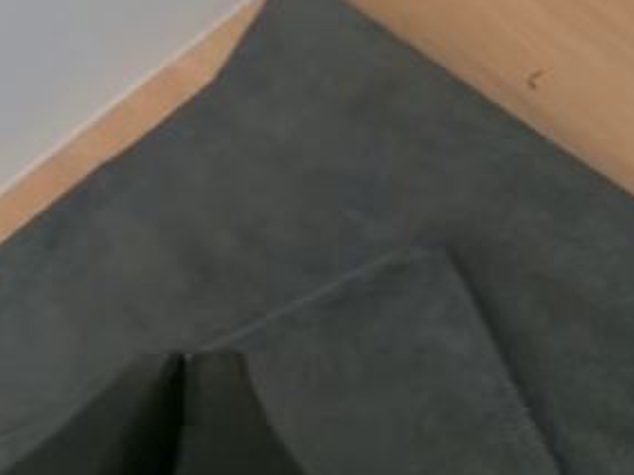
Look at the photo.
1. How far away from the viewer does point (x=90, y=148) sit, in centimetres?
40.1 cm
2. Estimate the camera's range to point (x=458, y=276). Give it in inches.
12.4 in
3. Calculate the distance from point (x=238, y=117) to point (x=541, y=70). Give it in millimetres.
126 mm
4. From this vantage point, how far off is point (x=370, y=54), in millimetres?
360 mm
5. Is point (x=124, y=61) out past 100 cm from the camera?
no
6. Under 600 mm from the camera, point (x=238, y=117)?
yes
